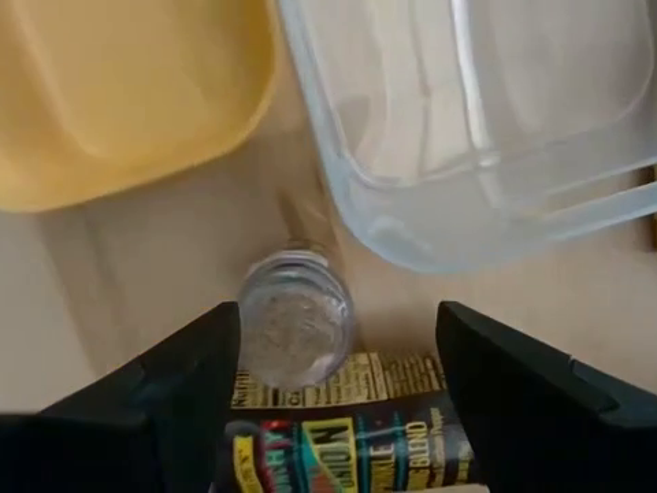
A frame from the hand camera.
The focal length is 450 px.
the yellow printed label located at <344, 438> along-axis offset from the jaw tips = 2.2 cm.
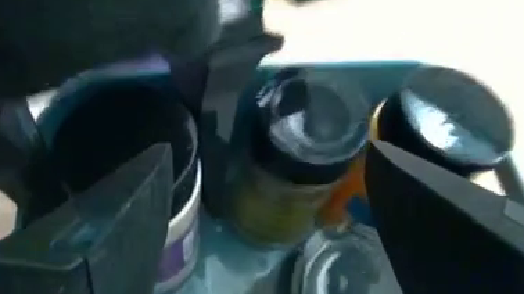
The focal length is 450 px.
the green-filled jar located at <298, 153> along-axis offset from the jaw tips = 4.5 cm.
